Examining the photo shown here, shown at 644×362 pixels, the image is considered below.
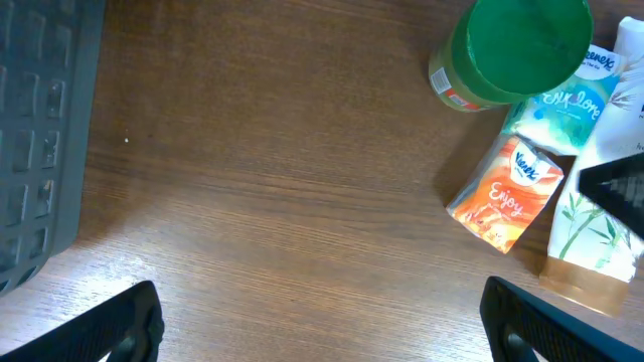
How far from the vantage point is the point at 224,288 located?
29.2 centimetres

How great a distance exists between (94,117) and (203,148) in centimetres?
10.2

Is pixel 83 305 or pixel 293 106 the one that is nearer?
pixel 293 106

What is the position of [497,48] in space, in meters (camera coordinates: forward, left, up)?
(0.178, -0.096, 0.073)

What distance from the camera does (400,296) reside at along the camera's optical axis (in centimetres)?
28.3

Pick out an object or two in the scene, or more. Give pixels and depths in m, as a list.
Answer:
- jar [513,50]: 0.178 m

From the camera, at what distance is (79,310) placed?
30.4 cm

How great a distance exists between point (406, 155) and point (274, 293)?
6.53 inches

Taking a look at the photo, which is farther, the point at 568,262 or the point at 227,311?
the point at 227,311

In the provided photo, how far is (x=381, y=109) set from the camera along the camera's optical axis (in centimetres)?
26.9

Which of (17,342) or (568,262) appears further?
(17,342)

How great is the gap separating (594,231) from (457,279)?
109 millimetres

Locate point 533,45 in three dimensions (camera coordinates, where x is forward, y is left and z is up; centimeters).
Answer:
(17.7, -11.5, 7.5)

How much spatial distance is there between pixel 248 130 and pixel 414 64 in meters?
0.147

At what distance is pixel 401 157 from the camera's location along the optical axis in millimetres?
271

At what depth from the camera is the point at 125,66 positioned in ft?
0.916

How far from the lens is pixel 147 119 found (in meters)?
0.282

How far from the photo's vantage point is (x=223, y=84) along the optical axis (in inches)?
10.84
